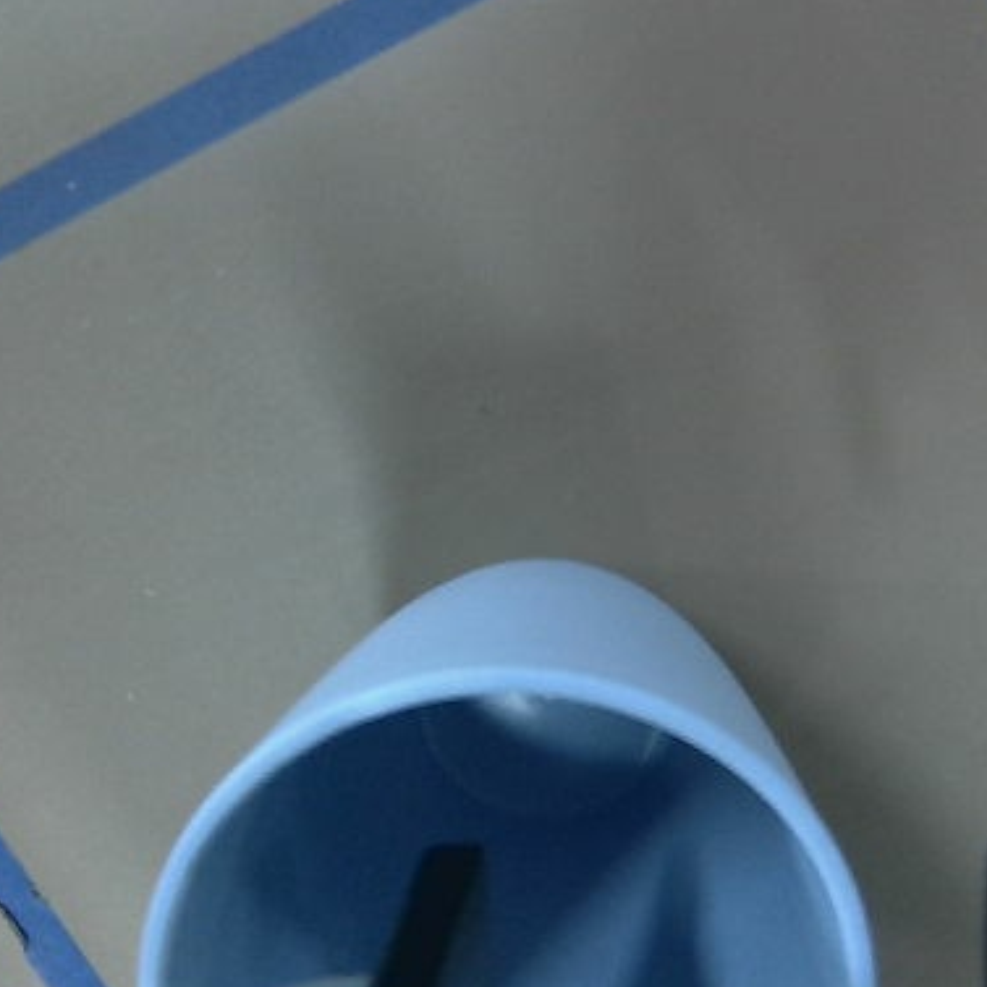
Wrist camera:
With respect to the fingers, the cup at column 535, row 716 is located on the left.
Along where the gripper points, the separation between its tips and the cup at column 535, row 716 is 7.5 cm.
